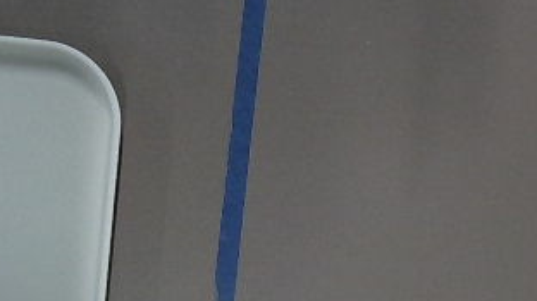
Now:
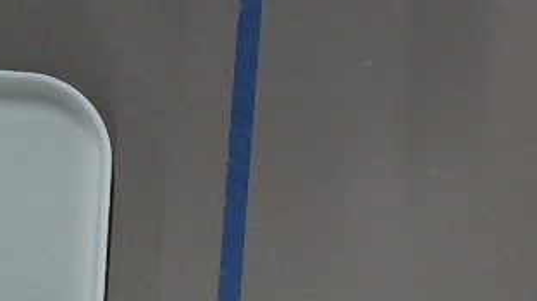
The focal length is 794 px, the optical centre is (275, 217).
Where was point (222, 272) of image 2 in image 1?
[222, 238]
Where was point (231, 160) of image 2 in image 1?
[234, 131]
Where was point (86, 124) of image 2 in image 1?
[98, 92]
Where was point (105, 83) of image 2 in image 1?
[117, 53]
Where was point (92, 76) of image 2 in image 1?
[104, 46]
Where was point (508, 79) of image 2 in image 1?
[501, 64]
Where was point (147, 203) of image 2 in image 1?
[152, 169]
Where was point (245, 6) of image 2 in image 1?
out of view
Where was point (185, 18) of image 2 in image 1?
out of view
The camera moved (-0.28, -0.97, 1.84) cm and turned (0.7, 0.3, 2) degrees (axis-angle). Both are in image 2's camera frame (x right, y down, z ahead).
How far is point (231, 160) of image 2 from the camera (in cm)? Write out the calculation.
Match in image 1: (234, 131)
Lens distortion: small
With the camera's turn undone = (234, 131) rotated by (-0.7, -0.3, -2) degrees = (227, 142)
Disparity in y = 142 - 160 = -18 px
Pixels from centre = 142 - 217 = -75 px
Depth = (focal length * move down - pixels from centre * move ahead) / disparity = (794 * (-0.97) - (-75) * 1.84) / (-18) = (-770.18 - (-138)) / (-18) = -632.18 / (-18) = 35.1 cm
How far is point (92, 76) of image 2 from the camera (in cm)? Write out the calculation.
Match in image 1: (104, 46)
Lens distortion: small
With the camera's turn undone = (104, 46) rotated by (-0.7, -0.3, -2) degrees = (94, 62)
Disparity in y = 62 - 76 = -14 px
Pixels from centre = 62 - 217 = -155 px
Depth = (focal length * move down - pixels from centre * move ahead) / disparity = (794 * (-0.97) - (-155) * 1.84) / (-14) = (-770.18 - (-285.2)) / (-14) = -484.98 / (-14) = 34.6 cm
